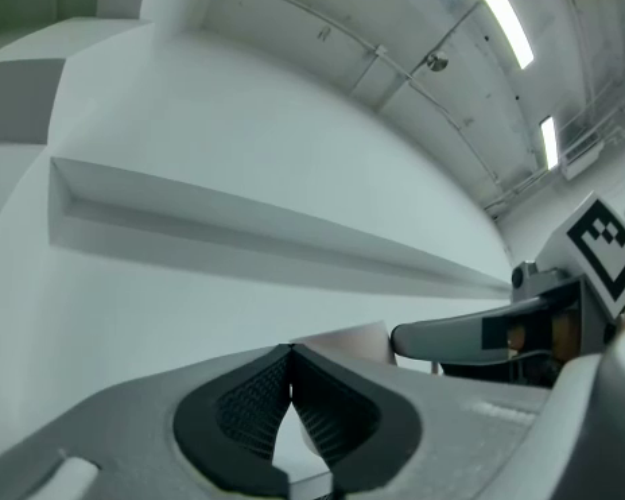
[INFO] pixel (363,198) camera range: 0.733 m
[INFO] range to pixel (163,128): 0.412 m
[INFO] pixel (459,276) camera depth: 1.327 m
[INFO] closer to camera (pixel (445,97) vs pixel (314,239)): Pixel (314,239)
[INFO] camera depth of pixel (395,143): 1.349 m
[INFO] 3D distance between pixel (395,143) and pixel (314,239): 1.174 m
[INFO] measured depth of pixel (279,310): 0.560 m
